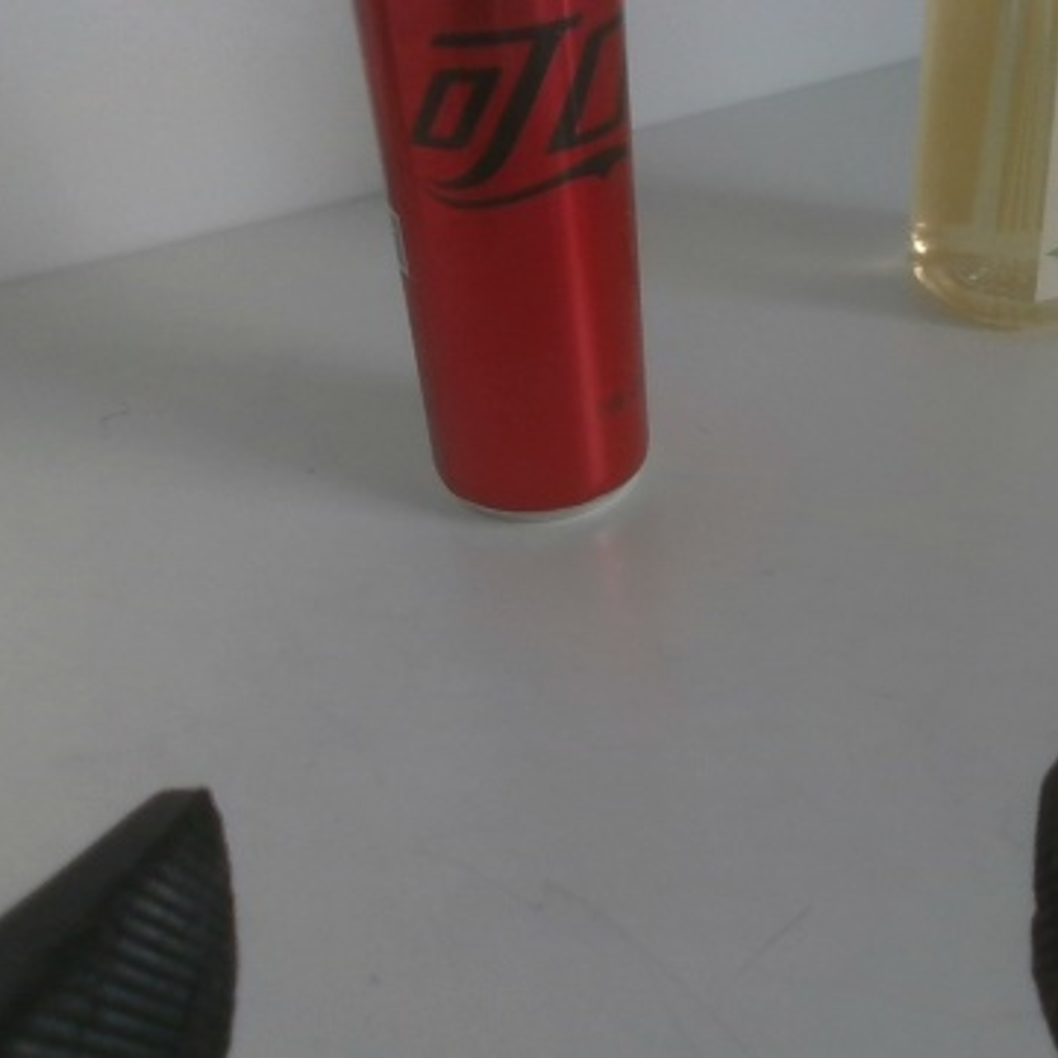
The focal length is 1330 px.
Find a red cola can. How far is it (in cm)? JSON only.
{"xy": [495, 72], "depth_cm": 25.5}
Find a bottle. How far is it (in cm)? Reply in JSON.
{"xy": [1050, 72], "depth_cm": 34.8}
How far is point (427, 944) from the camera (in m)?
0.235
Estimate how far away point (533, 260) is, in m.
0.285
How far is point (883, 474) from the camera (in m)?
0.344
